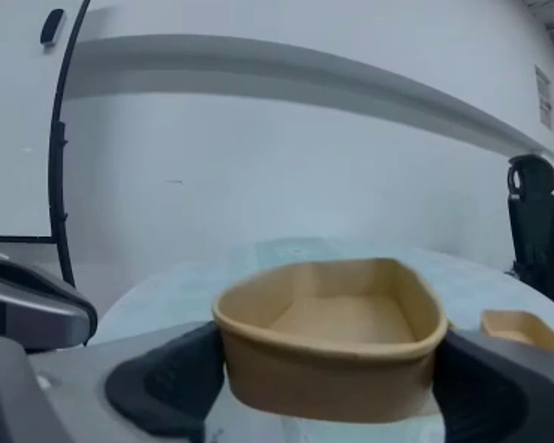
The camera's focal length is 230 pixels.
In camera coordinates, the spot at pixel (134, 291) has a depth of 49.3 cm.
In camera coordinates, the spot at pixel (499, 99) has a depth of 89.5 cm.
In camera coordinates, the spot at pixel (485, 156) has a depth of 111.6 cm.
In camera coordinates, the spot at pixel (425, 112) has a depth of 98.9 cm.
In camera coordinates, the spot at pixel (169, 169) has a depth of 85.9 cm.
In camera coordinates, the spot at pixel (160, 324) has a depth of 37.6 cm.
